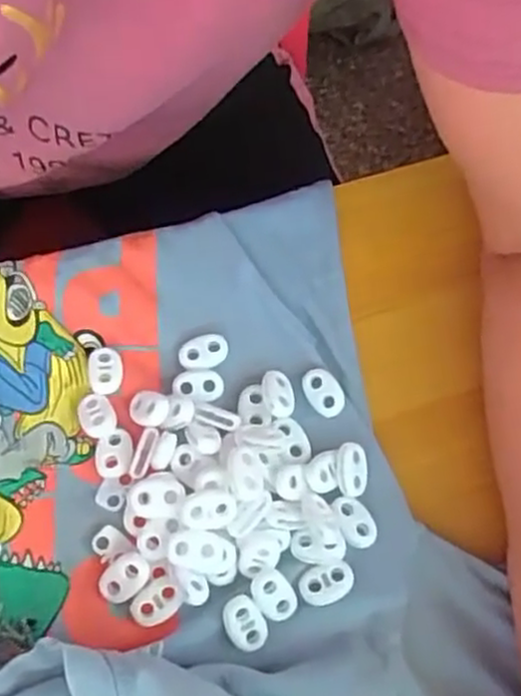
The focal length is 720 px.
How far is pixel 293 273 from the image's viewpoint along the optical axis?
345 millimetres

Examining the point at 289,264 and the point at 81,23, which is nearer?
the point at 81,23

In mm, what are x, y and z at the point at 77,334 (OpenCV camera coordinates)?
(-85, -6, 334)

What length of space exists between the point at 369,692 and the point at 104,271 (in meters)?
0.212

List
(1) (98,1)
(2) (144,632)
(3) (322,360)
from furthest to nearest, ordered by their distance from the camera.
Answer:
(3) (322,360), (2) (144,632), (1) (98,1)

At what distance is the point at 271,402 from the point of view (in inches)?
12.44

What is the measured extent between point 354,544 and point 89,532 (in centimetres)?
11.1

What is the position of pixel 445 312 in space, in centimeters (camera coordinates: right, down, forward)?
(8.8, -1.7, 34.2)

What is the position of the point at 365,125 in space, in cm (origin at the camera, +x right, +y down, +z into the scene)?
(14.5, -31.0, 99.2)

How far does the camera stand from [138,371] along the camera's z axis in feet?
1.075

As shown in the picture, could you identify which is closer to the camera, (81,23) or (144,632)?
(81,23)

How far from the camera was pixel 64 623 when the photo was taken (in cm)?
29.4

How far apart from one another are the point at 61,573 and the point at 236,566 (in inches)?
2.87

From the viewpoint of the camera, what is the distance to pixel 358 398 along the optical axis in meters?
0.325

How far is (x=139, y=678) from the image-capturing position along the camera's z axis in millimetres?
256

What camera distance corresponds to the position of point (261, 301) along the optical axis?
0.339m

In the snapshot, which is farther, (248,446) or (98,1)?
(248,446)

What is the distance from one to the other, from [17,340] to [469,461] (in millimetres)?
212

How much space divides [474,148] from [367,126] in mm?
737

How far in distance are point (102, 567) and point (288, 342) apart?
12.6cm

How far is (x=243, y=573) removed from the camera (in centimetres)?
29.8

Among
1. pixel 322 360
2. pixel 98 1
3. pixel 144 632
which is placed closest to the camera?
pixel 98 1

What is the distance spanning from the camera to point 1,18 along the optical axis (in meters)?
0.240
